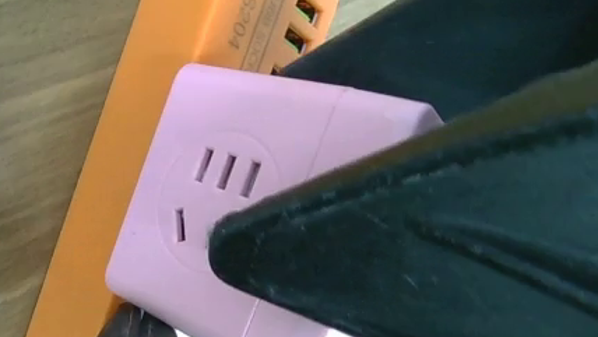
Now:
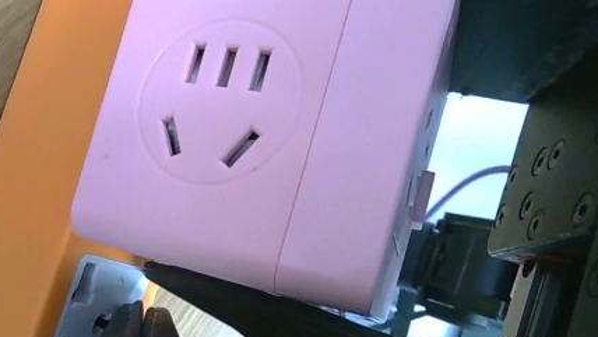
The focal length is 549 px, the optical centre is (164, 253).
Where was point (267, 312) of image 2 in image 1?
moved
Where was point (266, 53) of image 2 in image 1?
moved
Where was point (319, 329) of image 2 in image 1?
moved
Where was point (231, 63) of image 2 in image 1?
moved
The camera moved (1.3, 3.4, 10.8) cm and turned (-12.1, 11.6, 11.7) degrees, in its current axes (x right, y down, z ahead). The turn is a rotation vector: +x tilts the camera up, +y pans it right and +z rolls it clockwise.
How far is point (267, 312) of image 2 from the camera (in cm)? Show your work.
Match in image 1: it moved, so can't triangulate
Estimated depth ≈ 10.4 cm
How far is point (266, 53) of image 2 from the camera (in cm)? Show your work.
Match in image 1: it moved, so can't triangulate
Estimated depth ≈ 9.6 cm
